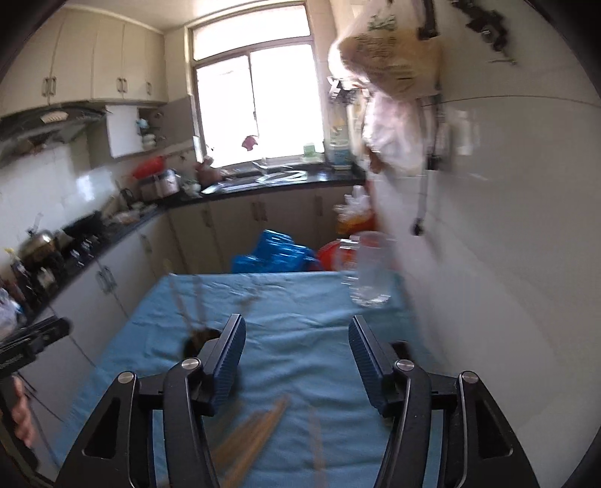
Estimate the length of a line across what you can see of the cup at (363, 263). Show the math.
Real size ≈ 16.8 cm
Endpoints: (362, 231), (365, 306)
Size in pixels = √((365 − 362)² + (306 − 231)²) = 75 px
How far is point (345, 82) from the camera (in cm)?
67.6
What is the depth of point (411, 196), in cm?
67.1
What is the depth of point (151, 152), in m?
1.782
